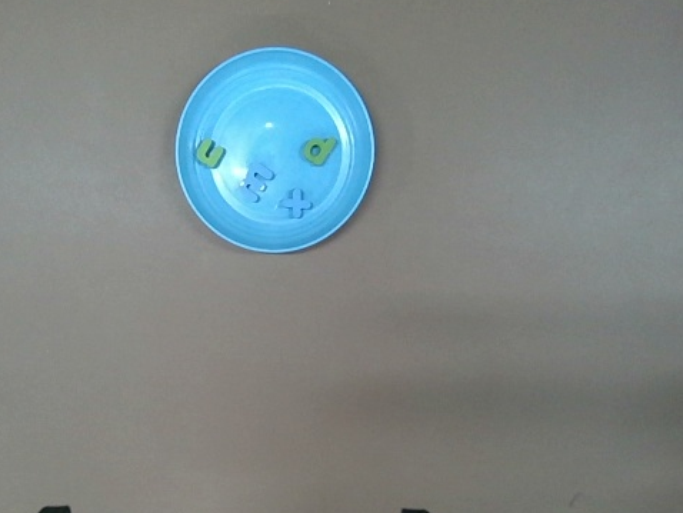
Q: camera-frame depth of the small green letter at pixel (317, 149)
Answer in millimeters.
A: roughly 568 millimeters
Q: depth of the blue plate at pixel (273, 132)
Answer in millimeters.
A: roughly 568 millimeters
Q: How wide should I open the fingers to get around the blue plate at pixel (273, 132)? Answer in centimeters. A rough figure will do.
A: roughly 20 centimeters
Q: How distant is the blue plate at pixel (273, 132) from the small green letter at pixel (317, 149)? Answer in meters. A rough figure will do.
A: roughly 0.05 meters
